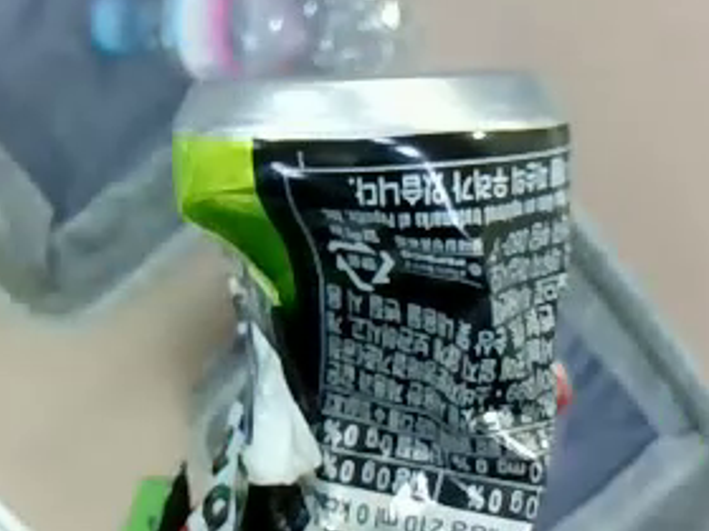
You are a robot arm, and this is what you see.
What's the z-distance of the point at x=315, y=125 from the camera? No need to be exact.
=> 10 cm from the camera.
In terms of distance from the camera, does the point at x=11, y=448 exceed the point at x=396, y=529?
=> Yes
Tell me the distance from the camera to the point at x=277, y=332. No need to be exact.
=> 11 cm, roughly.
What is the Euclidean distance between the point at x=277, y=332 and the point at x=396, y=529? No need to be exact.
=> ~3 cm
Determine whether the point at x=467, y=314 is located at a distance greater than 5.5 cm from the camera.
=> Yes
distance the point at x=322, y=332 and the point at x=11, y=448
No need to be exact.
=> It's about 46 cm.
Please estimate how far the point at x=315, y=125 lies from the point at x=467, y=314. No need to be exact.
=> My estimate is 3 cm.
